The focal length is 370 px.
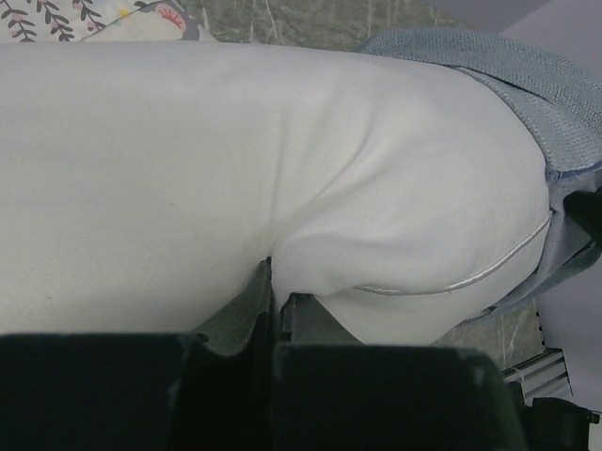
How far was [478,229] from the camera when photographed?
166mm

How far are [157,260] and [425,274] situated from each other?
0.11 meters

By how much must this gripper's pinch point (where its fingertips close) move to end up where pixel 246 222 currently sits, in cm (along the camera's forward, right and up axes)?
(1.4, -1.7, 2.0)

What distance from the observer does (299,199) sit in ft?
0.52

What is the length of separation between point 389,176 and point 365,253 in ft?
0.12

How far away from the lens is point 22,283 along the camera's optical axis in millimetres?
142

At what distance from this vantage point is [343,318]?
0.15 meters

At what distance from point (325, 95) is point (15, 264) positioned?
147mm

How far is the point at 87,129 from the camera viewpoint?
15.9 centimetres

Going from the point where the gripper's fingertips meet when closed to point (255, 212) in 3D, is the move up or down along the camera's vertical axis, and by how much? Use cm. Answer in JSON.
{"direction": "up", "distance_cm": 2.4}

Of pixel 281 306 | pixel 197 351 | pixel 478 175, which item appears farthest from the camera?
pixel 478 175

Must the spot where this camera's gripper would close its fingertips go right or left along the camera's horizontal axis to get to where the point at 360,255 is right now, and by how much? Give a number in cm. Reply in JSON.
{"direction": "right", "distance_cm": 2.9}

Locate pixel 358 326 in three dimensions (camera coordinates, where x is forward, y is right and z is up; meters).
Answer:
(0.152, 0.024, -0.041)

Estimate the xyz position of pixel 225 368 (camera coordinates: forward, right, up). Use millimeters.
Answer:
(44, -9, -17)

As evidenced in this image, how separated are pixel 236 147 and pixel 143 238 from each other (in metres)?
0.06

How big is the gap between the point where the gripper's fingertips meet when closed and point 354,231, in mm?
32

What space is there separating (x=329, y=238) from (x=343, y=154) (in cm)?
4.1

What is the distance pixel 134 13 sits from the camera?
29.1cm

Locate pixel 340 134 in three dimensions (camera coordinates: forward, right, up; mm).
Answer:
(162, 18, 41)

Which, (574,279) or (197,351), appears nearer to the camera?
(197,351)

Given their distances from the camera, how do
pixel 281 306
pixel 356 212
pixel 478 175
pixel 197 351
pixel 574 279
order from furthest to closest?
1. pixel 574 279
2. pixel 478 175
3. pixel 356 212
4. pixel 281 306
5. pixel 197 351

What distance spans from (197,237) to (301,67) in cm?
9.5

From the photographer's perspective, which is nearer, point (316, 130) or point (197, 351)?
point (197, 351)

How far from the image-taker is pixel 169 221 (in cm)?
15.9

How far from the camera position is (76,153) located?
15.7 cm

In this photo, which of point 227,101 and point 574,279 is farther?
point 574,279

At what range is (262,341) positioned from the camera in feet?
0.26
